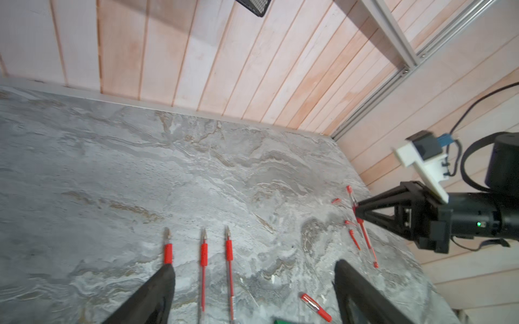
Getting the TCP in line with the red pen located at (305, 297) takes 3.5 in right and 9.9 in down.
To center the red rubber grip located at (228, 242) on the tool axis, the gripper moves 1.8 in left and 6.2 in down.
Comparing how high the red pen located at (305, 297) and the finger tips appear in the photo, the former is lower.
